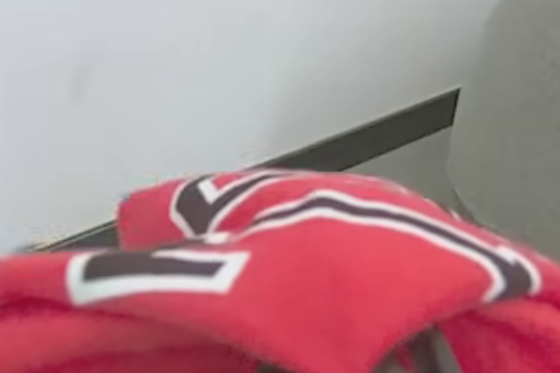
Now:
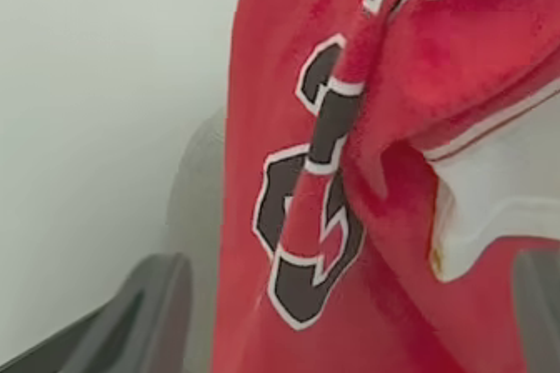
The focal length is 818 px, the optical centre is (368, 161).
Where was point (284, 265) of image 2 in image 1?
moved
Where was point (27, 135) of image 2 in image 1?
out of view
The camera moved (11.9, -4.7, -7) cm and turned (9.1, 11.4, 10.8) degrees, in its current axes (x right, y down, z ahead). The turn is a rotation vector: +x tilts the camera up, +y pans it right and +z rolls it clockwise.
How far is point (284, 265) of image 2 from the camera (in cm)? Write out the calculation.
Same point in image 1: it moved, so can't triangulate
Estimated depth ≈ 22.0 cm
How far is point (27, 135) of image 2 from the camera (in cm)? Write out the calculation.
Same point in image 1: out of view, so can't triangulate
Estimated depth ≈ 70.9 cm
